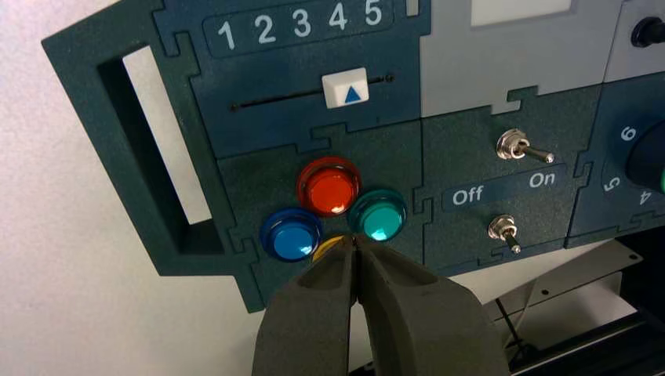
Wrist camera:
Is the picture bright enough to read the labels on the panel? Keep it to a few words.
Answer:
Yes, they're readable.
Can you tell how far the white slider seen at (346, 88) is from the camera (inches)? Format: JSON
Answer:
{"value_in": 5.3}
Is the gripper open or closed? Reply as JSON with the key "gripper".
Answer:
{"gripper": "closed"}
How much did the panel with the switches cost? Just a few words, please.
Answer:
Can't tell from the photo.
